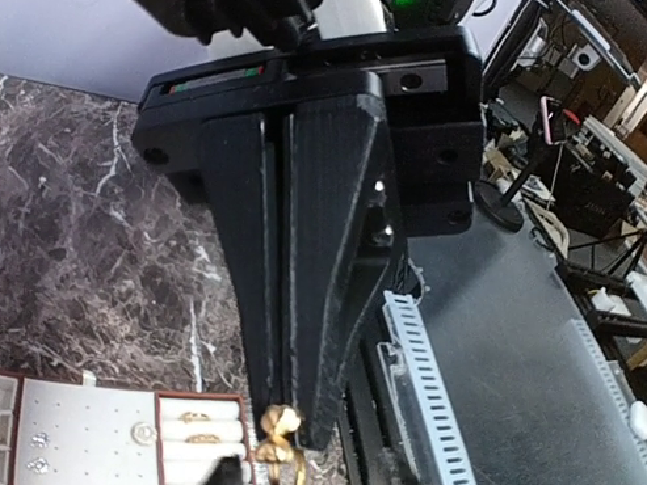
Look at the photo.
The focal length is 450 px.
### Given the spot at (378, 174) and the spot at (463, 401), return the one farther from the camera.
the spot at (463, 401)

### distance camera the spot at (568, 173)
about 298.1 centimetres

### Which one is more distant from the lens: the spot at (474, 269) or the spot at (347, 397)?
the spot at (474, 269)

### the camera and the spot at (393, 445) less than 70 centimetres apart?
yes

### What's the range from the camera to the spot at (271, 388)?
about 9.3 centimetres

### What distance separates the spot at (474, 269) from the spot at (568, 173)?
about 291.7 centimetres

